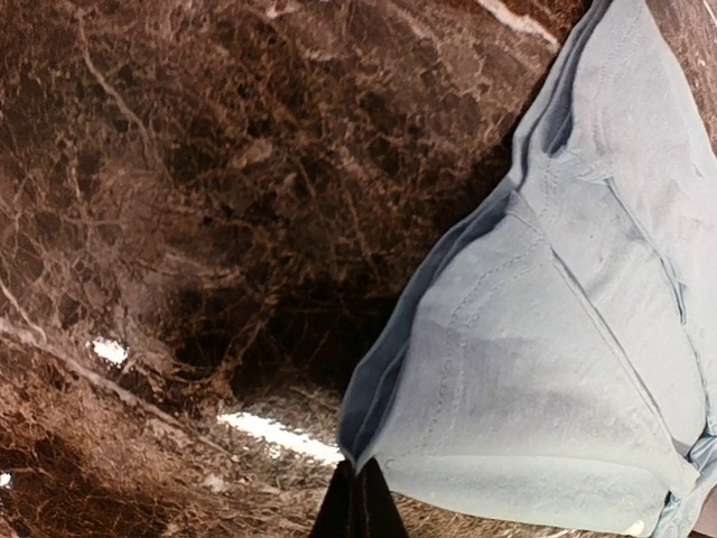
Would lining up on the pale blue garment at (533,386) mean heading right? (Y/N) Y
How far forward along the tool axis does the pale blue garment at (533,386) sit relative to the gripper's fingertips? 4.7 cm along the approach axis.
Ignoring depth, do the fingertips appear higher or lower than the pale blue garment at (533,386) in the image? In the image, the fingertips appear lower than the pale blue garment at (533,386).
